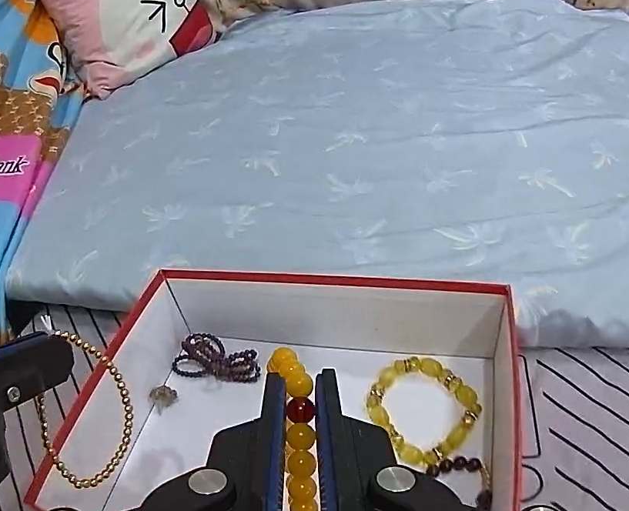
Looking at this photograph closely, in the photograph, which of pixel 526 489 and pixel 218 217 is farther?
pixel 218 217

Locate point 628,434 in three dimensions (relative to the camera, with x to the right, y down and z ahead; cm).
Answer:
(19.2, 10.7, 23.0)

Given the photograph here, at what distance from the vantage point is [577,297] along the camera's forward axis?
0.279 meters

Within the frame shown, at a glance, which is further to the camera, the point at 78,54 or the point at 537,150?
the point at 78,54

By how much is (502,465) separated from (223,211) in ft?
0.993

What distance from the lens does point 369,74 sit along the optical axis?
2.080 ft

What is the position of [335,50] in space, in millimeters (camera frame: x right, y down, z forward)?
(36, -341, 743)

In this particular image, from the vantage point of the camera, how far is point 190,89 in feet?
2.263

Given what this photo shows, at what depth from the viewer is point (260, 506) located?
0.071 metres

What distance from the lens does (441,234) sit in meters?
0.349

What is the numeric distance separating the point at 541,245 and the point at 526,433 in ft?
0.451

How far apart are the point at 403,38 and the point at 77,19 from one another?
22.66 inches

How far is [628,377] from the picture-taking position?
26.1 cm

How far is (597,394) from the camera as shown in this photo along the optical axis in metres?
0.257

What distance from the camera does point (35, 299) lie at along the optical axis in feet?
1.270

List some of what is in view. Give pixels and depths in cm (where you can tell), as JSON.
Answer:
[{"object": "red box", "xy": [337, 286], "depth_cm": 29.0}, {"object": "orange bead bracelet", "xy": [300, 462]}, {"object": "thin gold bead chain", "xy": [128, 415]}]

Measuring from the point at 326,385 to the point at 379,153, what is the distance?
0.371 metres

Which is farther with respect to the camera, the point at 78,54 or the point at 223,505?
the point at 78,54
